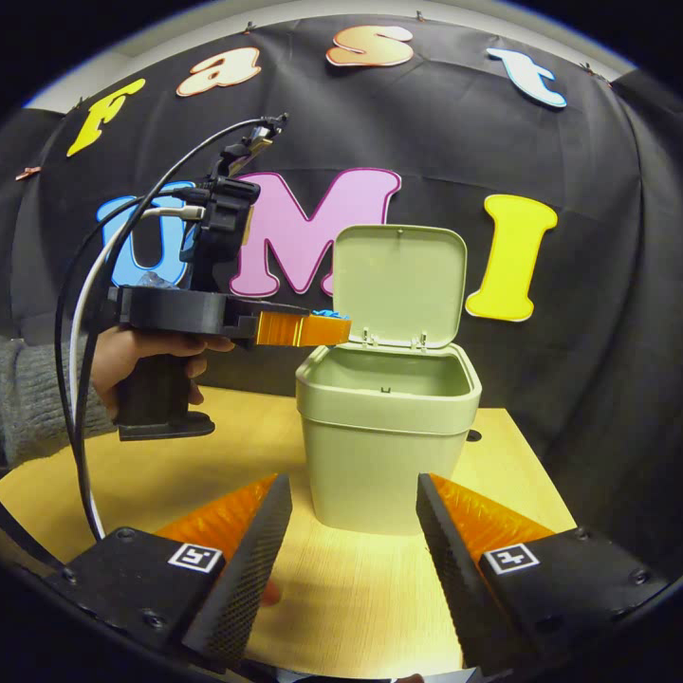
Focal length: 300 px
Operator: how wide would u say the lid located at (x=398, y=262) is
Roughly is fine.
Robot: Looks like 19 centimetres.
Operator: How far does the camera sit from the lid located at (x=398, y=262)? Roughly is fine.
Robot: The camera is 42 centimetres from the lid located at (x=398, y=262).
